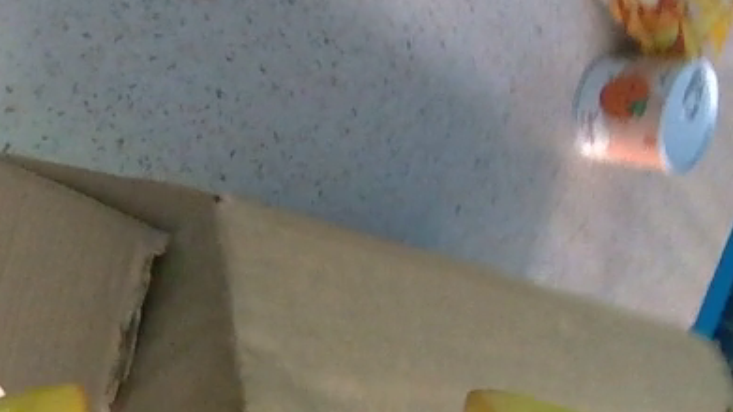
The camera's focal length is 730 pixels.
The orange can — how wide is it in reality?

Around 3.8in

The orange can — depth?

Around 18.2in

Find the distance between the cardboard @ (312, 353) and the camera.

Around 5.3in

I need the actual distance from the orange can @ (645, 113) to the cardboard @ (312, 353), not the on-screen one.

Around 16.1in

